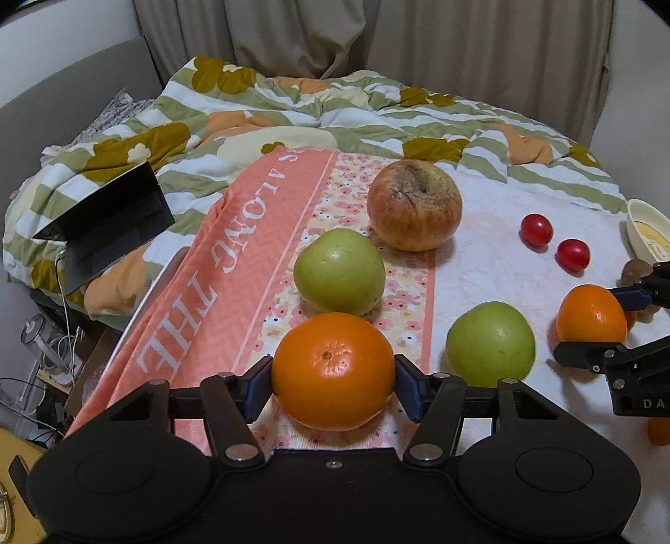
Question: Checking: how far is the orange seen at [333, 370] from my camera right now?
A) 8.6 inches
B) 5.0 inches
Answer: B

Question: What's the depth of pixel [112, 212] in this frame?
A) 22.4 inches
B) 11.7 inches
Answer: A

Question: the depth at pixel [322, 295]?
A) 15.2 inches
B) 6.9 inches
Answer: B

Question: What distance separates the large brownish-red apple seen at [415, 205] from the pink floral cloth seen at [201, 272]?
A) 6.0 inches
B) 2.9 inches
Answer: A

Question: Does the large brownish-red apple seen at [415, 205] lie beyond 20 inches of the camera?
A) No
B) Yes
Answer: A

Question: distance the black laptop seen at [105, 226] and the striped floral blanket seen at [314, 109]
A) 16.2 inches
B) 25.7 inches
Answer: B

Question: Depth to the pink floral cloth seen at [201, 272], please.
A) 1.7 inches
B) 0.8 inches
C) 3.7 inches
D) 8.0 inches
Answer: D

